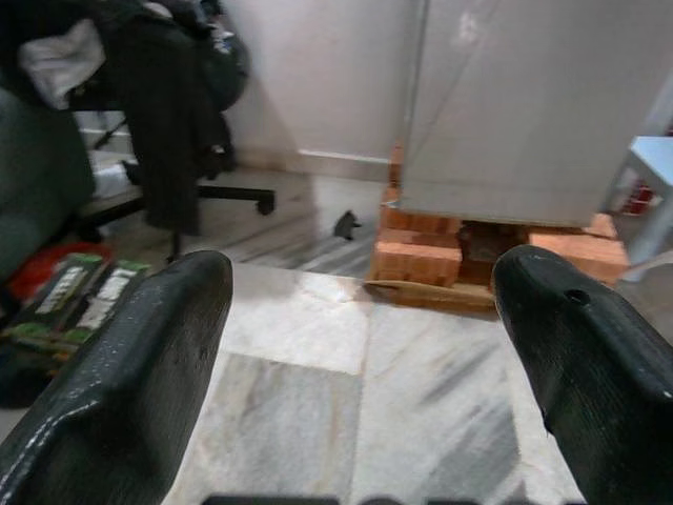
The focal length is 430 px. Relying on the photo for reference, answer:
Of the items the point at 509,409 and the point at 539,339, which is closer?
the point at 539,339

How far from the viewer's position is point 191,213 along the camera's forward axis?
0.958m

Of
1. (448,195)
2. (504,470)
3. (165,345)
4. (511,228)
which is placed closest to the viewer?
(165,345)

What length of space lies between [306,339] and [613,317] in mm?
937

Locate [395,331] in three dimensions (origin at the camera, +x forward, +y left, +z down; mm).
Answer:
(993, -128, 185)

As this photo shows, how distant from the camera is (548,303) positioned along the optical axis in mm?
78

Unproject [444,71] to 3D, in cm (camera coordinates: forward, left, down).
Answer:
(78.0, -18.9, -33.0)

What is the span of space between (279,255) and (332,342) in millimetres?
326

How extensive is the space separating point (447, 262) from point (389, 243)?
143mm

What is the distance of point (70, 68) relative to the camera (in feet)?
2.631

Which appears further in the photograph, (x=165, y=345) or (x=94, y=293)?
(x=94, y=293)

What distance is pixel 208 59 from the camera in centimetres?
88.6

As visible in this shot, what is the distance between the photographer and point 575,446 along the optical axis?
71mm

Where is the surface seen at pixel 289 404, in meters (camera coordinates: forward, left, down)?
(0.862, 0.102, 0.307)

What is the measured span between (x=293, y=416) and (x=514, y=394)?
455 mm

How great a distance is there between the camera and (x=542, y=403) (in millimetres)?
81

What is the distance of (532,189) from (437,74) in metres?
0.326

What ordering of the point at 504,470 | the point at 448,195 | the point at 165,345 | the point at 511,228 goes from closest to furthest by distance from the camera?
the point at 165,345, the point at 504,470, the point at 448,195, the point at 511,228

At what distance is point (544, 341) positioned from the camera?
0.259 ft

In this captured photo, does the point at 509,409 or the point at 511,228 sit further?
the point at 511,228

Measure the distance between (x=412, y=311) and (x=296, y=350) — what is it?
0.967 ft

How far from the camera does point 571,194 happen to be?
2.978 feet

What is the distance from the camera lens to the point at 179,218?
0.958 m
